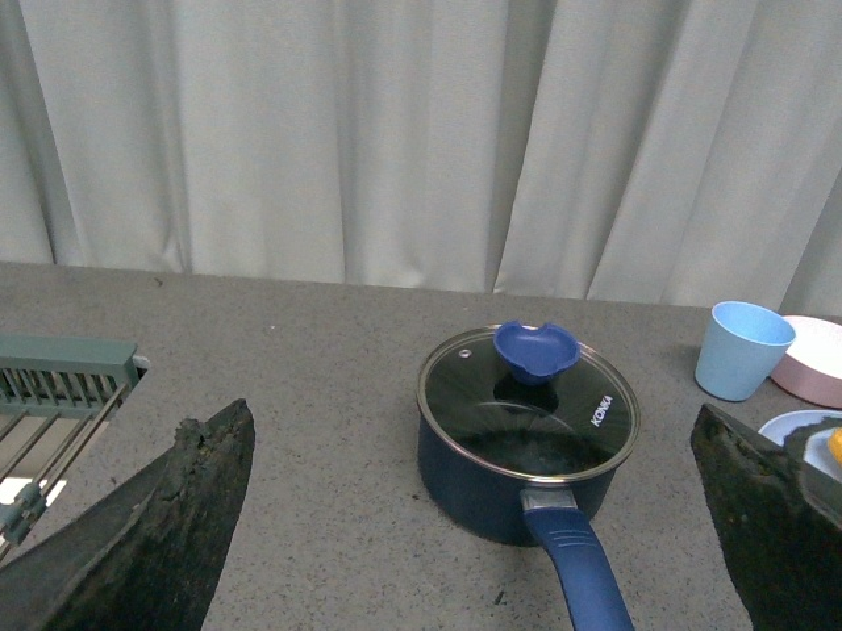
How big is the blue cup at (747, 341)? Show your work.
True size ≈ 10.2 cm
Opposite edges: (731, 400), (758, 306)
Size in the image = √((758 − 731)² + (400 − 306)²) = 98 px
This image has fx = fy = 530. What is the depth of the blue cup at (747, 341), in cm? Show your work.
Depth = focal length × true size ÷ size in the image = 530 × 10.2 ÷ 98 = 55.2 cm
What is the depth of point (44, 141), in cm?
62.9
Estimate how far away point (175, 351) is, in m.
0.57
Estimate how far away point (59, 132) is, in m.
0.59
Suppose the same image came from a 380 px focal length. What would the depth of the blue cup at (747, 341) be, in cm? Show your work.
Depth = focal length × true size ÷ size in the image = 380 × 10.2 ÷ 98 = 39.6 cm
